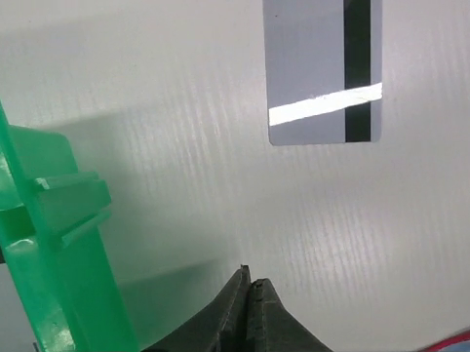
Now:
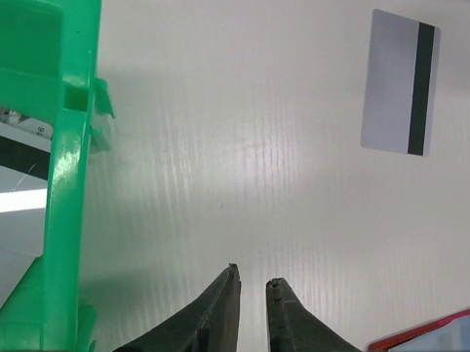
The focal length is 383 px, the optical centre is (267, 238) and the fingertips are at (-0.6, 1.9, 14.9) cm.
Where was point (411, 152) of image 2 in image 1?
[350, 141]
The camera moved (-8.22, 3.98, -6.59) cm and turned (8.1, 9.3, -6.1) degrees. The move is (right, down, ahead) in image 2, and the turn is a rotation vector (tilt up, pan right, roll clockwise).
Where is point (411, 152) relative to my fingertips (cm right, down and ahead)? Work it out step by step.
Same point in image 1: (350, 141)
Lens distortion: small
With the camera's turn undone = (350, 141) rotated by (-8.1, -9.3, 6.1) degrees = (292, 204)
Shift in x = 292 - 411 = -119 px
Pixels from centre = 292 - 267 = 25 px
Depth = (focal length * move right - pixels from centre * move ahead) / shift = (383 * (-8.22) - 25 * (-6.59)) / (-119) = (-3148.26 - (-164.75)) / (-119) = -2983.51 / (-119) = 25.1 cm
Right of the camera = (x - centre x) * depth / focal length = (411 - 267) * 25.1 / 383 = 9.4 cm
Down from the camera = (y - centre y) * depth / focal length = (152 - 238) * 25.1 / 383 = -5.6 cm
Offset = (right, down, depth) - fingertips = (9.4, -5.6, 25.1) - (-0.6, 1.9, 14.9) = (10.0, -7.5, 10.2) cm
Between the fingers? no
